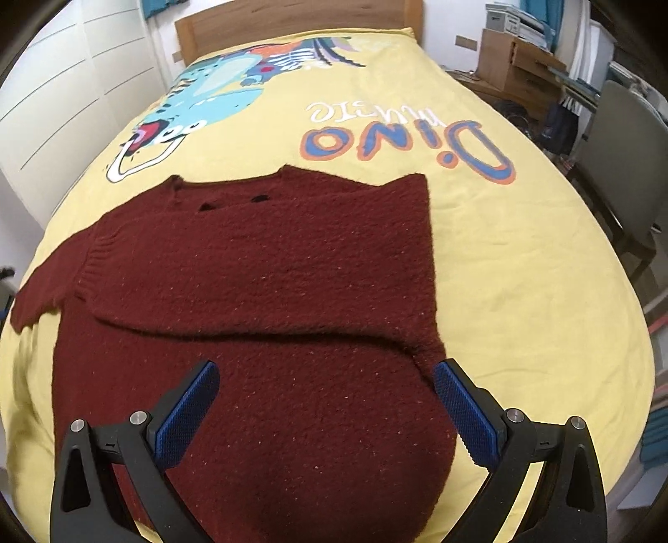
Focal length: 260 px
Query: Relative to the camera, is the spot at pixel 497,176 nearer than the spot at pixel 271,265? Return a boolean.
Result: False
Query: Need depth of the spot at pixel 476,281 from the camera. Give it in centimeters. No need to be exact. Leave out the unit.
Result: 22
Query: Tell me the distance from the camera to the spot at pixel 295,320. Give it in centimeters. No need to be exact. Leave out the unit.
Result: 20
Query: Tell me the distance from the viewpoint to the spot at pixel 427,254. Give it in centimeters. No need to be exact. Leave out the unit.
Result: 21
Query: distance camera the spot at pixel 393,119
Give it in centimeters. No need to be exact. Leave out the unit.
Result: 40
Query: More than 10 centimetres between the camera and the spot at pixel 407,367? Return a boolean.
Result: True
